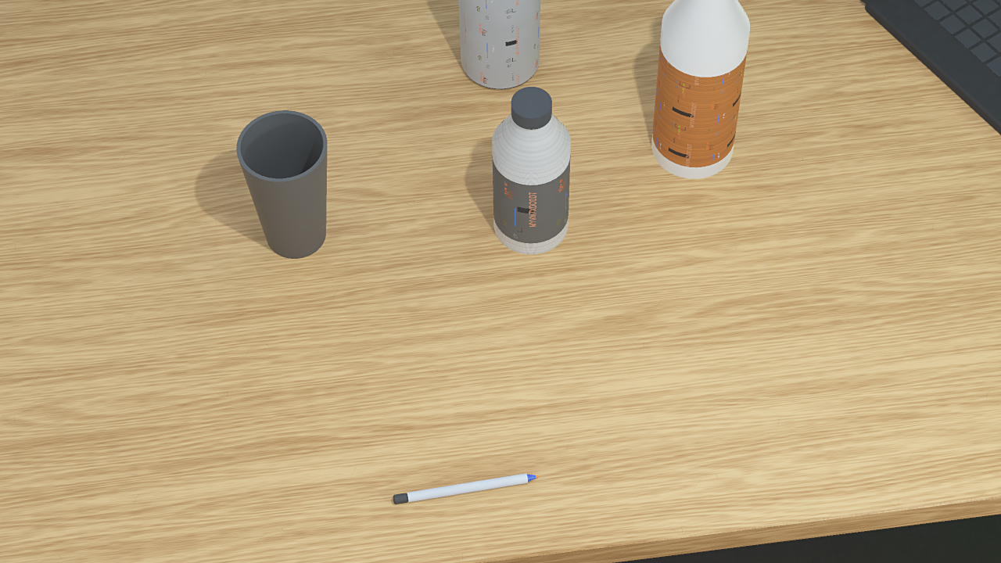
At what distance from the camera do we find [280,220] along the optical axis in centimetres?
150.9

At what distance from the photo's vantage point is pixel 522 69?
1636 mm

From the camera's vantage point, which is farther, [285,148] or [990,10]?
[990,10]

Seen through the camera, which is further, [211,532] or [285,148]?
[285,148]

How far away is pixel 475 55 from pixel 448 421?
1.070ft

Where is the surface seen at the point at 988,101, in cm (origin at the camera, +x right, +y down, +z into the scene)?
(39.9, -14.8, 162.7)

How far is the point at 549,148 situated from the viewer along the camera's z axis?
146.8cm

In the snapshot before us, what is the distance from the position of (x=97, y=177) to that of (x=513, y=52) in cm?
35.1

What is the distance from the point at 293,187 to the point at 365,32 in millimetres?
267

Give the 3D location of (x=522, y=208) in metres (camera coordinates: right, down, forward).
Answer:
(0.016, -0.056, 1.511)

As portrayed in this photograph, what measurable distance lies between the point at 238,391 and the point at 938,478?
52.0 cm

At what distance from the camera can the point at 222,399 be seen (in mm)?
1487

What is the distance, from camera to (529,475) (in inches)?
56.76

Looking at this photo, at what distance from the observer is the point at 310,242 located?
1.545 metres

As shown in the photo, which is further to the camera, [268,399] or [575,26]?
[575,26]

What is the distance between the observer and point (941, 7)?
66.30 inches

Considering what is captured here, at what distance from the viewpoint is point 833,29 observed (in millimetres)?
1689

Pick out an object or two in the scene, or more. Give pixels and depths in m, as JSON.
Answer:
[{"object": "cup", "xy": [288, 199], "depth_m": 1.482}, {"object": "pen", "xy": [463, 488], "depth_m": 1.435}]
